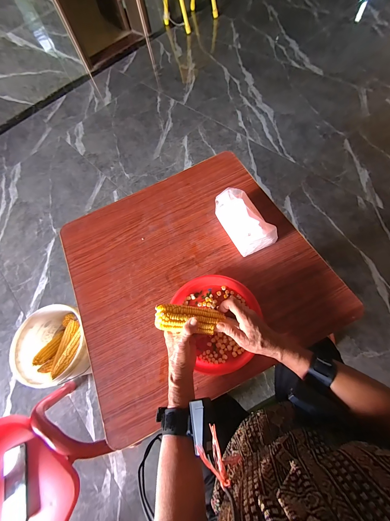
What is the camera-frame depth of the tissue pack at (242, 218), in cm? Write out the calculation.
Edges: (224, 190), (263, 249)
True size across the view: about 17.7 cm
Size in pixels = sqrt((263 - 224)^2 + (249 - 190)^2) = 71 px
Focal length: about 210 px
Depth = focal length * true size / size in pixels = 210 * 17.7 / 71 = 52.4 cm
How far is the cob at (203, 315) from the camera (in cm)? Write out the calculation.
Edges: (154, 313), (225, 319)
True size across the view: about 13.6 cm
Size in pixels = sqrt((225 - 154)^2 + (319 - 313)^2) = 71 px
Depth = focal length * true size / size in pixels = 210 * 13.6 / 71 = 40.2 cm
